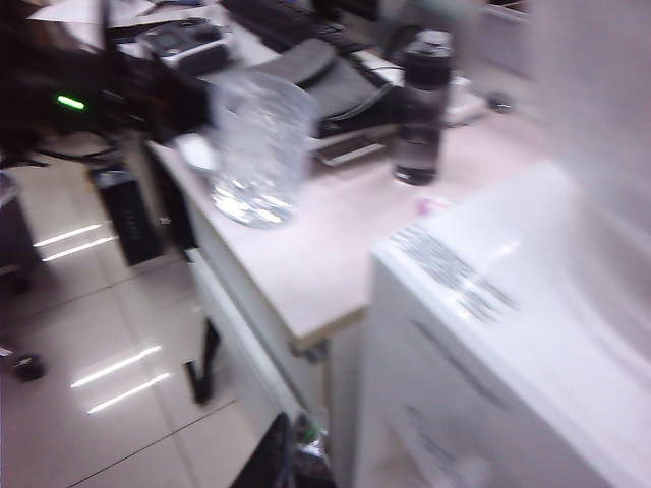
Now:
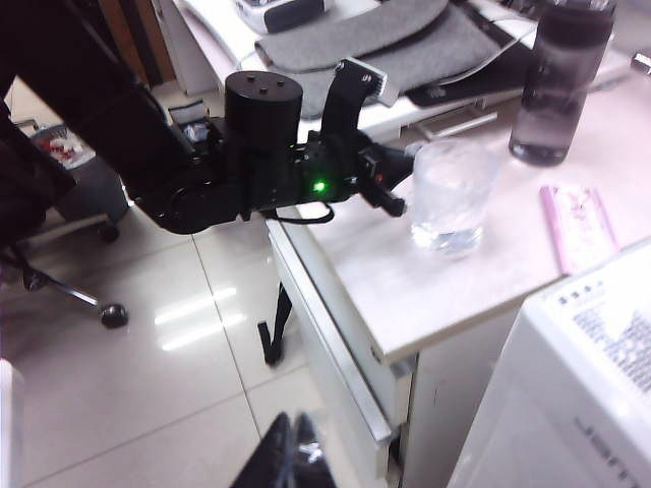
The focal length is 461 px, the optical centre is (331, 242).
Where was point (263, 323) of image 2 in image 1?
[189, 363]
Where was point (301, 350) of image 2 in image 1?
[231, 386]
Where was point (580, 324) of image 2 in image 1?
[408, 254]
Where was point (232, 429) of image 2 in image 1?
[161, 471]
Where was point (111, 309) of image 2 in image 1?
[25, 361]
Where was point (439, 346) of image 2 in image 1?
[344, 330]
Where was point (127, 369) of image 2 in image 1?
[45, 424]
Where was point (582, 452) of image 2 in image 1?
[417, 342]
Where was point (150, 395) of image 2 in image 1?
[71, 448]
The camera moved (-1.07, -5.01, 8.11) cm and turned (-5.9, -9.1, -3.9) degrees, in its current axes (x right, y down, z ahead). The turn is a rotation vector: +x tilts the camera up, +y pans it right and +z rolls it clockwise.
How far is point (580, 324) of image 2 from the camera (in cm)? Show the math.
In image 1: (408, 254)
Lens distortion: small
Without the rotation = (408, 254) rotated by (5.9, 9.1, 3.9) degrees = (487, 214)
Shift in y = 214 - 324 = -110 px
Pixels from centre = 214 - 242 = -28 px
Depth = (focal length · move down - pixels from centre · move ahead) / shift = (461 · (-5.01) - (-28) · 8.11) / (-110) = (-2309.61 - (-227.08)) / (-110) = -2082.53 / (-110) = 18.9 cm
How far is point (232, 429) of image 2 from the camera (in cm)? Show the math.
In image 1: (161, 471)
Lens distortion: small
Without the rotation = (161, 471) rotated by (5.9, 9.1, 3.9) degrees = (233, 397)
Shift in y = 397 - 429 = -32 px
Pixels from centre = 397 - 242 = 155 px
Depth = (focal length · move down - pixels from centre · move ahead) / shift = (461 · (-5.01) - 155 · 8.11) / (-32) = (-2309.61 - 1257.05) / (-32) = -3566.66 / (-32) = 111.5 cm
